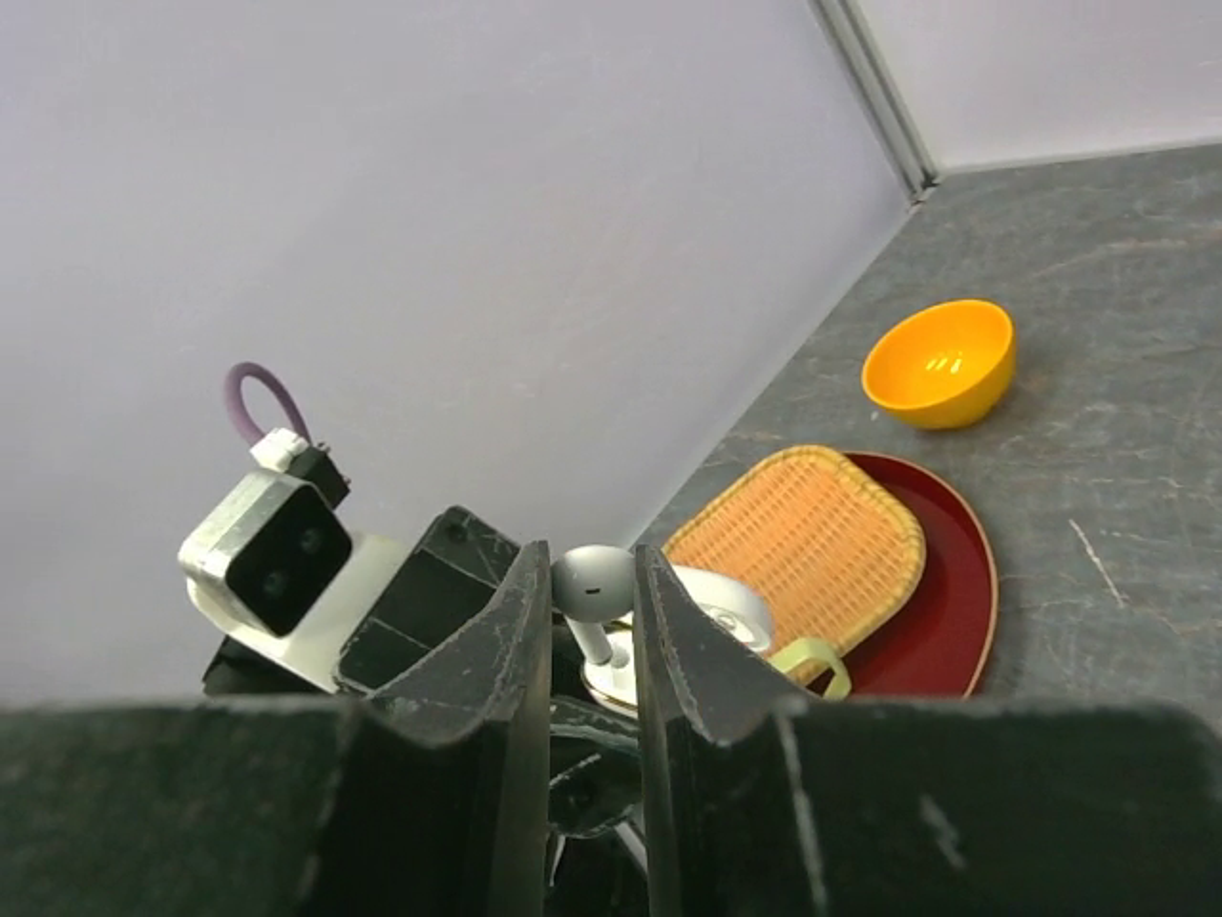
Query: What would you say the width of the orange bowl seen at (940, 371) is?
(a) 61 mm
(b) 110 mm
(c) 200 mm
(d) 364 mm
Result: (b) 110 mm
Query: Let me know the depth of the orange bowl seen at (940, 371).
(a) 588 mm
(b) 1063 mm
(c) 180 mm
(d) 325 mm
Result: (a) 588 mm
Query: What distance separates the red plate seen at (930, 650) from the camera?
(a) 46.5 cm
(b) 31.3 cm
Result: (a) 46.5 cm
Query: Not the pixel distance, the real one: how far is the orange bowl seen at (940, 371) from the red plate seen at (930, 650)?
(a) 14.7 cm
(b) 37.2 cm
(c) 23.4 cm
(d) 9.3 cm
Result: (c) 23.4 cm
